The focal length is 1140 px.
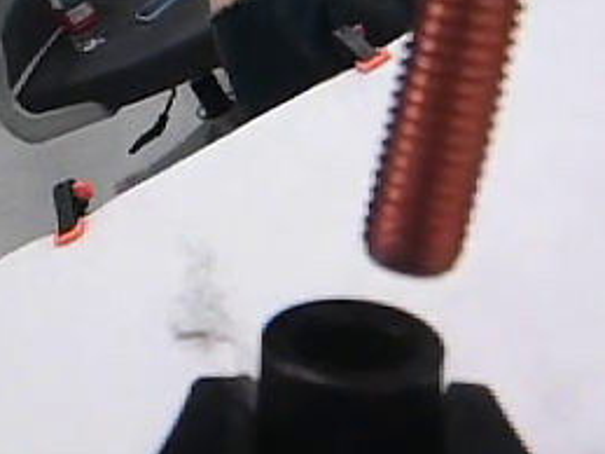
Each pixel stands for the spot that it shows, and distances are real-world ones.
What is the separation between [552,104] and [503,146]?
1.21 inches

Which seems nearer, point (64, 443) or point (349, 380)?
point (349, 380)

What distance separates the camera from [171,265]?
57.4 centimetres

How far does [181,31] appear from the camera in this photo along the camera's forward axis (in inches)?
73.75

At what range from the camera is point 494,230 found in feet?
1.527

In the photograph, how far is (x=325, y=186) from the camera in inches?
22.15

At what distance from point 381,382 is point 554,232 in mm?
348

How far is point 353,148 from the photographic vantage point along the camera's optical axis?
578mm

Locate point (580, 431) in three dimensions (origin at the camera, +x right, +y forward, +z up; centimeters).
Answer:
(8.7, 36.1, -6.4)

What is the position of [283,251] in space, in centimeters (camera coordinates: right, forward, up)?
(-0.9, 53.3, -1.1)

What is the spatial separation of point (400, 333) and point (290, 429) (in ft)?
0.053

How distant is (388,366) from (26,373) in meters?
0.473

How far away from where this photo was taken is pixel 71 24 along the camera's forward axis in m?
2.164

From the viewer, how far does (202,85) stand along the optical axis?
6.177 feet

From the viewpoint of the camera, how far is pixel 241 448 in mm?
107

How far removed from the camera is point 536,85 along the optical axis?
53.6 centimetres

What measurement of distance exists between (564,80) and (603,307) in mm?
161

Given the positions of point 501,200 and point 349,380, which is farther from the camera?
point 501,200

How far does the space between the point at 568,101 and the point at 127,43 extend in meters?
1.538

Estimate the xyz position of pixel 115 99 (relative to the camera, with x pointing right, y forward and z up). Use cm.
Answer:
(-31.6, 194.6, 21.6)
